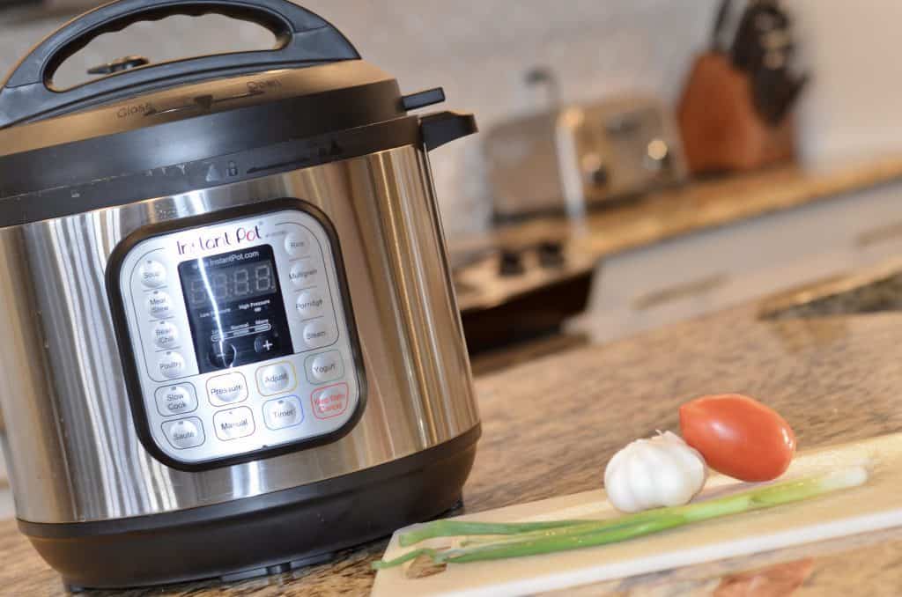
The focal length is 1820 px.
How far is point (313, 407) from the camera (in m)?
1.029
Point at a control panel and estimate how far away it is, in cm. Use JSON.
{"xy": [240, 337], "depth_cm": 102.2}
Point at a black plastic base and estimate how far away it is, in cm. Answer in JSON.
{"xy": [257, 524], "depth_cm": 102.8}
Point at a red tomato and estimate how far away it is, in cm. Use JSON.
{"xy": [738, 436], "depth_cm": 101.0}
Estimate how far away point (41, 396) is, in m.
1.049
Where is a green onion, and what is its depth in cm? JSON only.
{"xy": [614, 527], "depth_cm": 97.2}
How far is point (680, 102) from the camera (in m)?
3.923
